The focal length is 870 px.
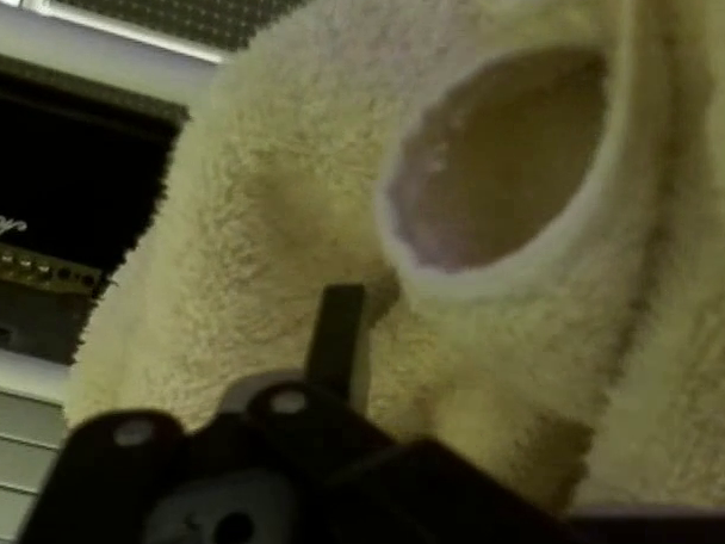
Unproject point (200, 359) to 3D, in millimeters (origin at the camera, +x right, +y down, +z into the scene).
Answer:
(-30, 16, 167)

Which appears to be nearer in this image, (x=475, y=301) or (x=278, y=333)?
(x=475, y=301)

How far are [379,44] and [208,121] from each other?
0.035 metres

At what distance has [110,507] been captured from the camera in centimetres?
9.8

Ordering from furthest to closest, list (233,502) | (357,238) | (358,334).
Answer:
(357,238) → (358,334) → (233,502)

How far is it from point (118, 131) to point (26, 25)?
1308 millimetres

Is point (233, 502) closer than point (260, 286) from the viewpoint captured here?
Yes

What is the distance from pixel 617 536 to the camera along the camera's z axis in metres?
0.091

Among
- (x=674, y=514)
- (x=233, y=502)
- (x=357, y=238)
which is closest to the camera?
(x=674, y=514)

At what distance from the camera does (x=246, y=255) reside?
6.42 inches

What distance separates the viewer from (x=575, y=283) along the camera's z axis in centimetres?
12.5

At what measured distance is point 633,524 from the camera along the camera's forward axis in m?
0.094

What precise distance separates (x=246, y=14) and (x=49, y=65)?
1.178m

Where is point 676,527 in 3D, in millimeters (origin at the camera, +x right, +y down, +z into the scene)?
(34, 28, 93)

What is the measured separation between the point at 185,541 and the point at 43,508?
22 mm

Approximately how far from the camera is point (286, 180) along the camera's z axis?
15.9cm

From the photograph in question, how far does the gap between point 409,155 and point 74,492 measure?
7.1 cm

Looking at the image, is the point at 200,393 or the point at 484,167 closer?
the point at 484,167

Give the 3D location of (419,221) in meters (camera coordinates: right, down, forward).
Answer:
(0.009, -0.008, 0.143)

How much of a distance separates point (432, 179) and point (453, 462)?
0.060m

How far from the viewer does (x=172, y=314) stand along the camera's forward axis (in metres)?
0.169

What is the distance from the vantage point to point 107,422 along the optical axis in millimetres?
111

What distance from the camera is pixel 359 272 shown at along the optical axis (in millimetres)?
163
